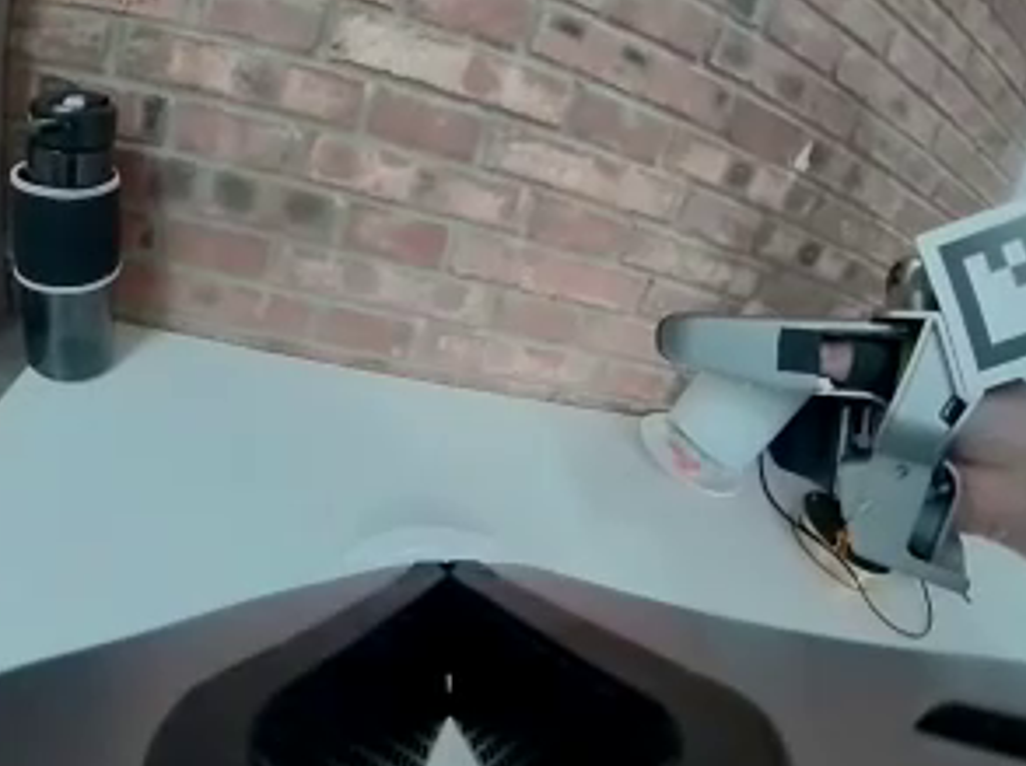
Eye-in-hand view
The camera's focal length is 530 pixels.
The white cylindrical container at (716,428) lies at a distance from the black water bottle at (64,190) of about 0.46m.
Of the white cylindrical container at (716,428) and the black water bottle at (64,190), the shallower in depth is the white cylindrical container.
